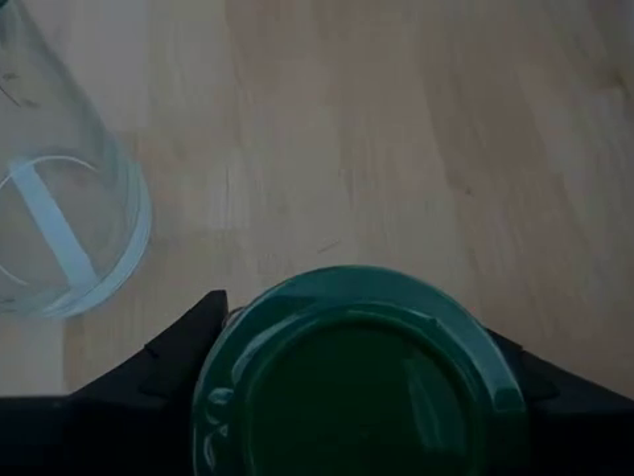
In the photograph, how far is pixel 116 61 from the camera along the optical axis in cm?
21.3

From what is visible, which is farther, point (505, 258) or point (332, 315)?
point (505, 258)

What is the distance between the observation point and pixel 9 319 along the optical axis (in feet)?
0.57

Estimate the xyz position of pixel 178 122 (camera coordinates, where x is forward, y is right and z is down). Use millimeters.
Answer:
(202, -67, -56)

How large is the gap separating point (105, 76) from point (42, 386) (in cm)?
15.1

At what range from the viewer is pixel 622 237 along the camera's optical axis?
18.4 centimetres

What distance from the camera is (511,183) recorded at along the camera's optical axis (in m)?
0.19

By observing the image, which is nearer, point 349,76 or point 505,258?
point 505,258

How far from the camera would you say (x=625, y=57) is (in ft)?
0.69

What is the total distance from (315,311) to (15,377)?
169 mm

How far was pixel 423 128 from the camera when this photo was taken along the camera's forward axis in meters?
0.20

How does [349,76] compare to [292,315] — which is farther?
[349,76]

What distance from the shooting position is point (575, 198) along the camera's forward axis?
7.46 inches

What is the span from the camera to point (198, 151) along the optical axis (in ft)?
0.65

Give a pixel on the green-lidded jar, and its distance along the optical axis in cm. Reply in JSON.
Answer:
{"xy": [353, 374], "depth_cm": 6.2}

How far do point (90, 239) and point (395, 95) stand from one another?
154 millimetres

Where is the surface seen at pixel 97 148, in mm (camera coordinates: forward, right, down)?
(193, -103, -42)

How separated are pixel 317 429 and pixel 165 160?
0.17 m
